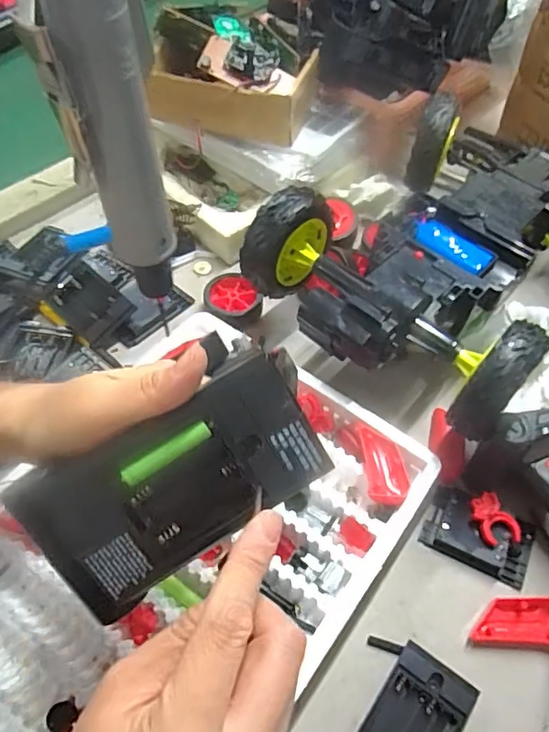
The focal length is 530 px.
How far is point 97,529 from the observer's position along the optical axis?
0.770 feet

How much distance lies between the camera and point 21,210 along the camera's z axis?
60.7 cm

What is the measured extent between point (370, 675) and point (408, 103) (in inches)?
22.57

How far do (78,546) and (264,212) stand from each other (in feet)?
0.95

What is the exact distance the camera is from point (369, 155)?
0.64 metres

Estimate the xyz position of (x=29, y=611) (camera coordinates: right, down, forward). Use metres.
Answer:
(-0.167, 0.169, 0.364)

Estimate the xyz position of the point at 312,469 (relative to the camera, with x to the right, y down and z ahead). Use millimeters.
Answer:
(19, 50, 250)

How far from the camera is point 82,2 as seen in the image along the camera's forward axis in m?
0.21

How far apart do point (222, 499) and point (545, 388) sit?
36.5 centimetres

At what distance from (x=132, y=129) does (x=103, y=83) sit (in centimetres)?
2.2

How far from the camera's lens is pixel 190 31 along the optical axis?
58.5 cm

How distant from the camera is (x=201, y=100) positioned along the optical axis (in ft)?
1.83

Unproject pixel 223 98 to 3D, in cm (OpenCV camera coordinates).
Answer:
(-5.0, -26.7, 55.1)

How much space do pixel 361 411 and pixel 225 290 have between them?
19.6 centimetres

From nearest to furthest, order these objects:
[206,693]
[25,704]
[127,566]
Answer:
[206,693] < [127,566] < [25,704]

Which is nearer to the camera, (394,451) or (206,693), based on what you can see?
(206,693)

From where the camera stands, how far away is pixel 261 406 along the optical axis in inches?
9.54

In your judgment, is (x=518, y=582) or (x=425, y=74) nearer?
(x=518, y=582)

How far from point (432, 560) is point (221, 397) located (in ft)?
0.83

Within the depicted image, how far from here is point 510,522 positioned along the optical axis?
391 millimetres

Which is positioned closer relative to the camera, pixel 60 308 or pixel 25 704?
pixel 25 704

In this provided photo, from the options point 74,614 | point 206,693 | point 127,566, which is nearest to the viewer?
point 206,693

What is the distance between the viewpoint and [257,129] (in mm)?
566
